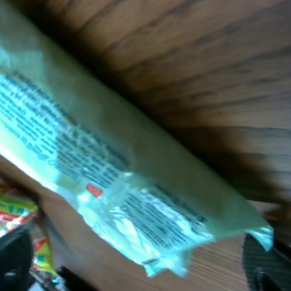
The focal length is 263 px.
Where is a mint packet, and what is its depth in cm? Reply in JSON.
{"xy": [67, 146], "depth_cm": 7.3}
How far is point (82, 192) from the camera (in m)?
0.08
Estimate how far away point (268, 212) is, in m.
0.08
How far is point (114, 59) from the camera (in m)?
0.08
